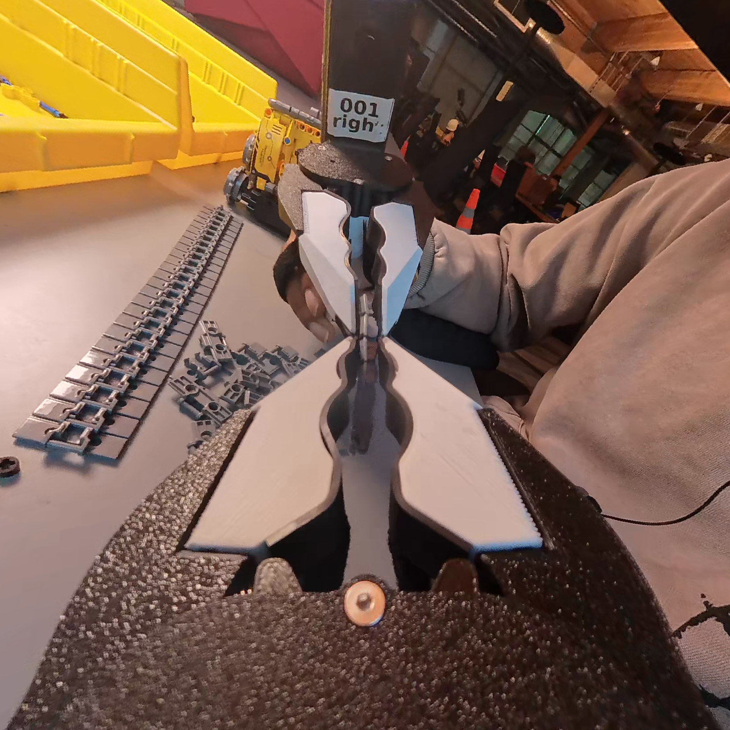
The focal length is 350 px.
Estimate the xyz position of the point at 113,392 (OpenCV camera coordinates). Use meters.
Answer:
(-0.124, 0.014, 0.179)

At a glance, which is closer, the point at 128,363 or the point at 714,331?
the point at 128,363

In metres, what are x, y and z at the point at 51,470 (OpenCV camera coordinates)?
(-0.129, 0.044, 0.149)

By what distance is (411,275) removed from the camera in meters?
0.184

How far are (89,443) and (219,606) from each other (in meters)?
0.150

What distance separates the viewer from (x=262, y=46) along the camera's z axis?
81.8 centimetres

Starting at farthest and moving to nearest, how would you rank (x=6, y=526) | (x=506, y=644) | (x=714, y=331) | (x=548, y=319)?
1. (x=548, y=319)
2. (x=714, y=331)
3. (x=6, y=526)
4. (x=506, y=644)

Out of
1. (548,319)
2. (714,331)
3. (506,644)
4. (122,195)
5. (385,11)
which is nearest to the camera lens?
(506,644)

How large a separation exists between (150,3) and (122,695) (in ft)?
2.298

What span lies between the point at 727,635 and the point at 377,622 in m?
0.219

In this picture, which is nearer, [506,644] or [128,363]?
[506,644]

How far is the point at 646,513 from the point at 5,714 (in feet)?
0.977

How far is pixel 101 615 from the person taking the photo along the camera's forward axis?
54 mm

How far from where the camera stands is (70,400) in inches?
6.71

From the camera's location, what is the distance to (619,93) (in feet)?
16.308

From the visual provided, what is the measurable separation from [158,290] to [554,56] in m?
6.736

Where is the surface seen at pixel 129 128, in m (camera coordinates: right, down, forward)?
(-0.184, -0.185, 0.293)

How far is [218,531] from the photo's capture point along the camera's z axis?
0.065 metres

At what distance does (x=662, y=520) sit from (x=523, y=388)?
399mm

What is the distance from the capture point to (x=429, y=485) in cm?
7.4

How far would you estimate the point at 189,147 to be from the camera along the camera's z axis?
0.368 meters

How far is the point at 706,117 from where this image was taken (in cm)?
446.6

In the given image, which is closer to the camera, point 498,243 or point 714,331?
point 714,331
